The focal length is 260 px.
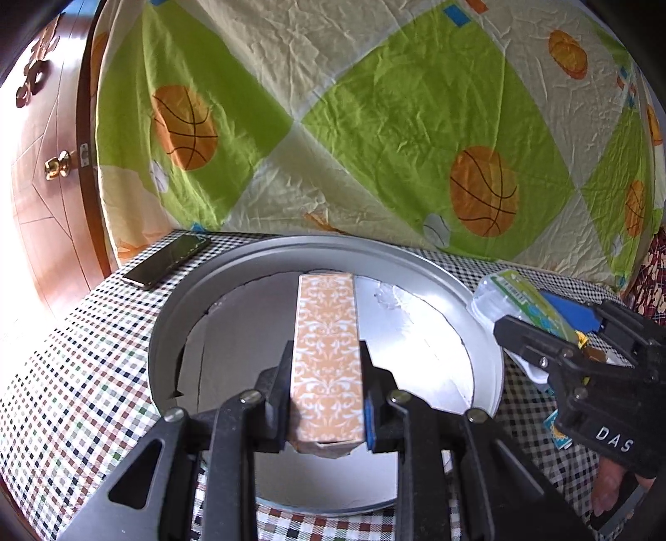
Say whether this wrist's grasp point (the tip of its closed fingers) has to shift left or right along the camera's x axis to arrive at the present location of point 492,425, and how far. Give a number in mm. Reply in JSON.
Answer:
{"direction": "right", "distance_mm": 52}

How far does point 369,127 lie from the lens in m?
0.314

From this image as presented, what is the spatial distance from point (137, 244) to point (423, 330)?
56.4 cm

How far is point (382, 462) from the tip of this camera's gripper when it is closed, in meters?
0.093

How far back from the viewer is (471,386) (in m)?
0.174

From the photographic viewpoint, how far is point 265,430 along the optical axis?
6.7 centimetres

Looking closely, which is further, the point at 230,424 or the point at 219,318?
the point at 219,318

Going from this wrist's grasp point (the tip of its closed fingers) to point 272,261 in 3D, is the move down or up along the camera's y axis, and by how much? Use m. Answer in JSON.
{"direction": "up", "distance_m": 0.061}

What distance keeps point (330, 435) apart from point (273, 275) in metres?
0.234

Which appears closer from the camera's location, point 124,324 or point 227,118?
point 124,324

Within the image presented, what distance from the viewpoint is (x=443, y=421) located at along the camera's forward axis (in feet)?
0.225

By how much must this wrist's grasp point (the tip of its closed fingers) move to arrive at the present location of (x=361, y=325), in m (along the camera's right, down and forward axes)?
(0.036, 0.006, 0.122)

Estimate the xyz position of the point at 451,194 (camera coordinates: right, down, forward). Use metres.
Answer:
(0.203, -0.146, 0.356)

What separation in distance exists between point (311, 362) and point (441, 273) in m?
0.212

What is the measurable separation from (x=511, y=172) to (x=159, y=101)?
0.602 m

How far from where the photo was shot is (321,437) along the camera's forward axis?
7.1cm

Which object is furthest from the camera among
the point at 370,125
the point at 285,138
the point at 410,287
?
the point at 285,138

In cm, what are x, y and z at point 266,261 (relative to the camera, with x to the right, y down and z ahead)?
(-6.7, -2.6, 28.0)

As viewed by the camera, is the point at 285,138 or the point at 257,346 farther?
the point at 285,138

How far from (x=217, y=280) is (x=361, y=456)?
0.204 m

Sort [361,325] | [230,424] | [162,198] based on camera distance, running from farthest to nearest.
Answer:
[162,198] > [361,325] > [230,424]

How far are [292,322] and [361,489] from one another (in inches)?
6.54

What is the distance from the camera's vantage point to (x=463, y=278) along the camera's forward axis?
362 millimetres

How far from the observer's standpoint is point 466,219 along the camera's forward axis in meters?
0.381

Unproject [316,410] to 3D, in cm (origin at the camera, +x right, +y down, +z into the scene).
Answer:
(-0.3, 4.2, 7.7)

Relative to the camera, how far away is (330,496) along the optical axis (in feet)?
0.380

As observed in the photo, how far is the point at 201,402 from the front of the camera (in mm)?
160
